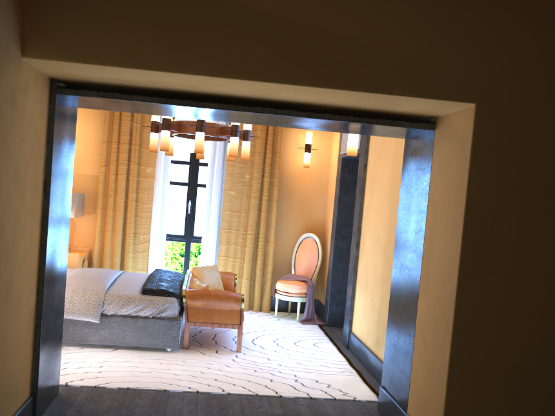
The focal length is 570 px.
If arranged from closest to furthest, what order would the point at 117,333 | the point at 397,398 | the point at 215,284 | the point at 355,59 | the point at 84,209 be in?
the point at 355,59 < the point at 397,398 < the point at 117,333 < the point at 215,284 < the point at 84,209

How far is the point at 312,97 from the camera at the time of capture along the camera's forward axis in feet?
11.4

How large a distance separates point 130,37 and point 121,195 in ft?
15.5

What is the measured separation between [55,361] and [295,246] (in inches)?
178

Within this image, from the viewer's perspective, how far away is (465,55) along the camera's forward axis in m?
3.27

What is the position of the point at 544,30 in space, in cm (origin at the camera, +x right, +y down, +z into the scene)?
(151, -100, 333)

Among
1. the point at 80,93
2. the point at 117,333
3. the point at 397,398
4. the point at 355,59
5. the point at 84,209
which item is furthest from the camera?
the point at 84,209

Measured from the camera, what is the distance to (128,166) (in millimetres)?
7598

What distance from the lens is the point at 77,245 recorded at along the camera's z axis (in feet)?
25.2

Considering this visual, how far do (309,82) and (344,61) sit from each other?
0.74ft

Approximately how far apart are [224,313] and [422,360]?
2.44 m

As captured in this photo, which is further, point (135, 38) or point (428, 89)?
point (428, 89)

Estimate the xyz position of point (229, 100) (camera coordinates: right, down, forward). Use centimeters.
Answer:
(-32, -72, 384)

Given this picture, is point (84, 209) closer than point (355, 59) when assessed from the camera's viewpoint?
No

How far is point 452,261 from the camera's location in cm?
339

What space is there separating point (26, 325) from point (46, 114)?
1.29 metres

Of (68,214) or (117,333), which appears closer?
(68,214)

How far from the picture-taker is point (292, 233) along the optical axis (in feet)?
26.4

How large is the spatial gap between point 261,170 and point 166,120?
238 centimetres

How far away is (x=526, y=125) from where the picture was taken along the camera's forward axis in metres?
3.33

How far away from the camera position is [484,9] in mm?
3279

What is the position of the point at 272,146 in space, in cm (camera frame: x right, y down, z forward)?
(-7, -84, 777)

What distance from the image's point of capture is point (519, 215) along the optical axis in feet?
10.9
